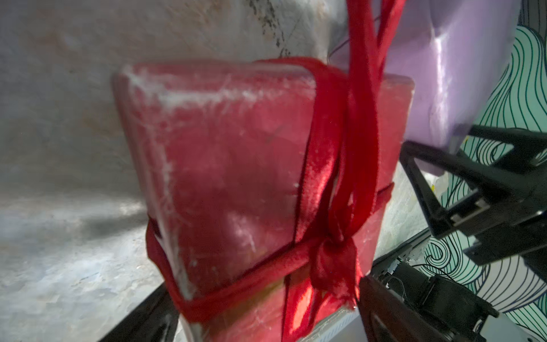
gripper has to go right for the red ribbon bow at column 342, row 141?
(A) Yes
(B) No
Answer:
(A) Yes
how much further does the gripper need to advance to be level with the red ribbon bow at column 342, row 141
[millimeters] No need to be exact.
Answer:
8 mm.
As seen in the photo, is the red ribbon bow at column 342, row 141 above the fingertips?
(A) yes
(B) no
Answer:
(A) yes
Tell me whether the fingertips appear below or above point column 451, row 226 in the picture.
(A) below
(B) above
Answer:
(A) below
